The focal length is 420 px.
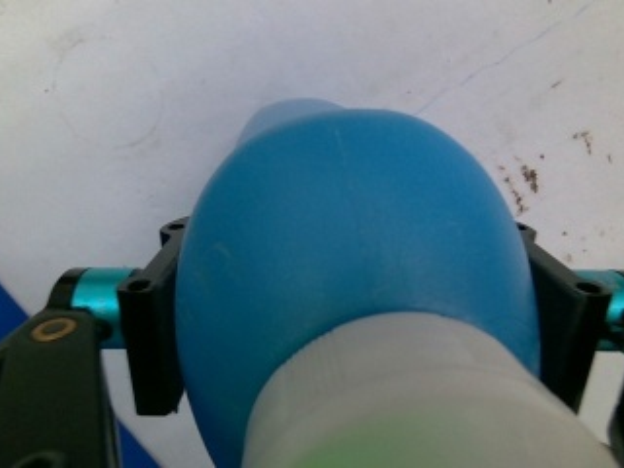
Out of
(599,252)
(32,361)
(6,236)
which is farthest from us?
(599,252)

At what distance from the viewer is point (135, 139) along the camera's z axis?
202 millimetres

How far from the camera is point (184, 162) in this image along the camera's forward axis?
0.678ft

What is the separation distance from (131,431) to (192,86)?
19.9 centimetres

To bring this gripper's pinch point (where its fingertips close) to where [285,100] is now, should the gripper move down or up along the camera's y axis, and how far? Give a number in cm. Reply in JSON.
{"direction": "up", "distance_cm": 7.1}

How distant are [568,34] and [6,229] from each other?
0.290 metres

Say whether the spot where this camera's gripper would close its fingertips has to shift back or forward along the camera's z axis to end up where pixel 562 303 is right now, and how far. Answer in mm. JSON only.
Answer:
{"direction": "back", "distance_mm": 33}

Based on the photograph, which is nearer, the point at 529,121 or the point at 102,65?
the point at 102,65

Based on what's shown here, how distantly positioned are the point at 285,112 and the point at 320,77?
0.024 metres

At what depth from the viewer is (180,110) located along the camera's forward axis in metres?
0.200

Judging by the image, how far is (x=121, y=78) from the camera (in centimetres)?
19.4

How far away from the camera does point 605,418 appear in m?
0.272

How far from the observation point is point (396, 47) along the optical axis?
0.199 metres

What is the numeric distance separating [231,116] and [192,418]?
17.4 cm

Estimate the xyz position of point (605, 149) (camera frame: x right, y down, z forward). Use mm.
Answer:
(151, -44, 220)

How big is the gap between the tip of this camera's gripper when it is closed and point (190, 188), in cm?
12.2

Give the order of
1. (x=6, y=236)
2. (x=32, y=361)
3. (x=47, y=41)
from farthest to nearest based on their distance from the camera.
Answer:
(x=6, y=236), (x=47, y=41), (x=32, y=361)

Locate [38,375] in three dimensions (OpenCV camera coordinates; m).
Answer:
(-0.039, 0.020, 0.059)

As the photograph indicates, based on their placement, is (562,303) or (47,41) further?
(47,41)

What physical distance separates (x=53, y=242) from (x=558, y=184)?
0.263m

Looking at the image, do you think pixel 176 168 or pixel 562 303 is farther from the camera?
pixel 176 168

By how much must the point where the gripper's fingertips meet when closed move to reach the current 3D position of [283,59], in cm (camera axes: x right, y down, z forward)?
(-2.1, -8.9, 8.3)

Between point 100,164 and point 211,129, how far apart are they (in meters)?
0.057

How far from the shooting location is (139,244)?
0.216 meters

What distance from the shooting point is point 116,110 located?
19.7 cm

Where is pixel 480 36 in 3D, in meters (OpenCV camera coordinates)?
(0.079, -0.093, 0.199)

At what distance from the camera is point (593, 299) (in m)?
0.077
